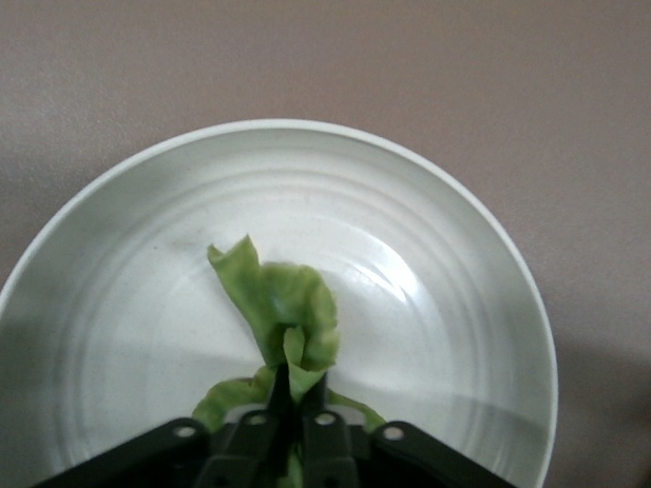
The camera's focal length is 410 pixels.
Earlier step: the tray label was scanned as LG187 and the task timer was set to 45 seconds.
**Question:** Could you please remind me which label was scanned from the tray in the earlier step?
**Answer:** Label LG187

**Question:** How far apart, point to point, are the beige plate @ <439, 262> and the lettuce @ <284, 307>, in millimetres? Tell me briefly.
**Answer:** That's roughly 60 mm.

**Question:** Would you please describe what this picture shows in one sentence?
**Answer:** A black gripper is at a green, ruffled, lettuce-like leaf over a pale round plate on a brownish-grey surface.

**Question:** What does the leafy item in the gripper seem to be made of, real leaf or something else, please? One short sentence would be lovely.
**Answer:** It looks like a lettuce leaf, though it could be real or a soft plastic imitation.

**Question:** Distance of the beige plate @ <439, 262> from the lens, in millimetres? Tell me briefly.
**Answer:** The depth is 154 mm.

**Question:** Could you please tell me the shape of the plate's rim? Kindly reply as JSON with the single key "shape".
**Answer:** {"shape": "round"}

